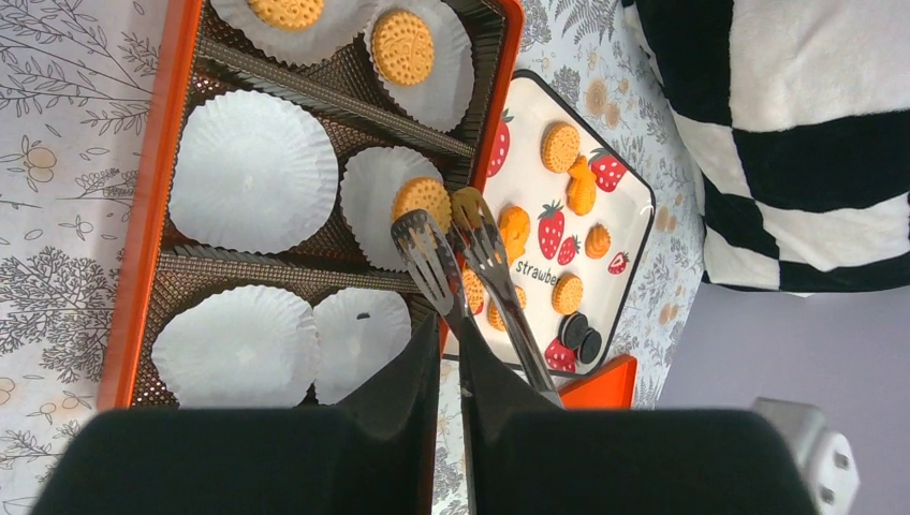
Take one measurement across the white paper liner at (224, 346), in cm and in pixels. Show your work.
True size ≈ 9.9 cm
Edges: (152, 346), (318, 346)
Size in pixels = 318 − 152 = 166 px
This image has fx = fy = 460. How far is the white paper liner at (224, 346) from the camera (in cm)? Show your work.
Depth = focal length × true size / size in pixels = 460 × 9.9 / 166 = 27.4 cm
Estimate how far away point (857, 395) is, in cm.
72.1
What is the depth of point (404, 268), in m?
0.349
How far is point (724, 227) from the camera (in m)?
0.715
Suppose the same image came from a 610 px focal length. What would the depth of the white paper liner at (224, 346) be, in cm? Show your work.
Depth = focal length × true size / size in pixels = 610 × 9.9 / 166 = 36.4 cm
